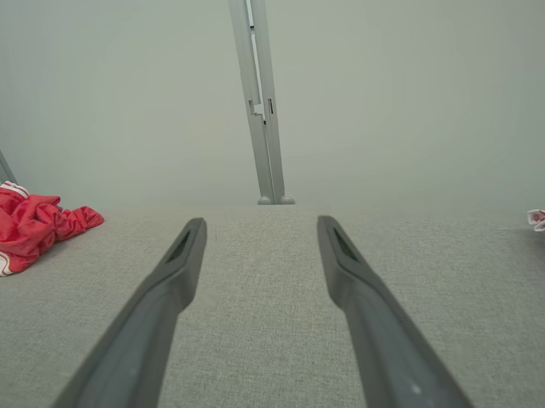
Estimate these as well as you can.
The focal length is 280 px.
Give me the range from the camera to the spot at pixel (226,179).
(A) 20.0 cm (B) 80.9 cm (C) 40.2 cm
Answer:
B
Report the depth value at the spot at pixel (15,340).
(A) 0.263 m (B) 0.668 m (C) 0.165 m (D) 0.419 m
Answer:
A
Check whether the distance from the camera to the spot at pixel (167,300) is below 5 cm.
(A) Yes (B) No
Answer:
B
